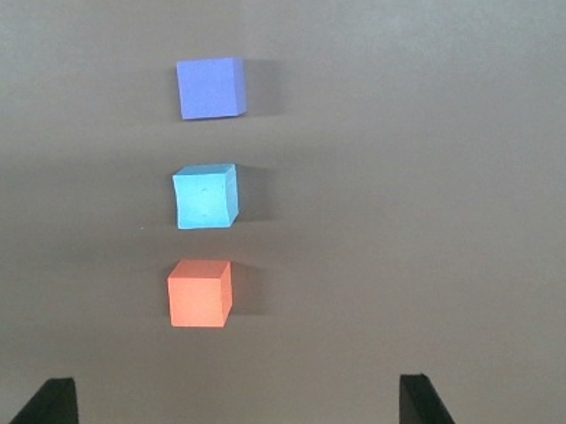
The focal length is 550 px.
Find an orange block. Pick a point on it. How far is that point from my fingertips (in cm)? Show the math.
Where the fingertips would meet: pixel (239, 385), depth ≈ 16.4 cm
Orange block: pixel (201, 293), depth ≈ 62.1 cm
Forward = object depth - fingertip depth = 62.1 - 16.4 = 45.7 cm
Right of the fingertips ≈ -7.3 cm
Down from the fingertips ≈ 6.2 cm
Total distance = √(forward² + right² + down²) = √(45.7² + (-7.3)² + 6.2²) = 46.7 cm
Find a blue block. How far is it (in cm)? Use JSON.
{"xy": [204, 187], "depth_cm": 59.2}
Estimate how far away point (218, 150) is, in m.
0.65
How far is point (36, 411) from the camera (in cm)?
12.9
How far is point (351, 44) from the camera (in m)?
0.60
